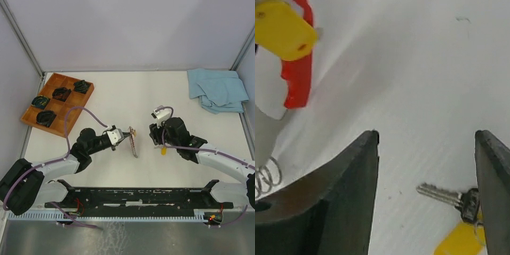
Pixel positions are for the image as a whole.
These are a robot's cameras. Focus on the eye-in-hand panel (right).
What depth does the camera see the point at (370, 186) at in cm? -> 12.7 cm
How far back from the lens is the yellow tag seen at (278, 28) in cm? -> 18.4 cm
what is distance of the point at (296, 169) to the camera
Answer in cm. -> 26.8 cm
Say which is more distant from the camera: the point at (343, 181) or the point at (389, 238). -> The point at (389, 238)
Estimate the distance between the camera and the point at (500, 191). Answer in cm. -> 9.5 cm
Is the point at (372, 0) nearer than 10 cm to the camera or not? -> No
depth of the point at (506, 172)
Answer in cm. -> 9.5 cm
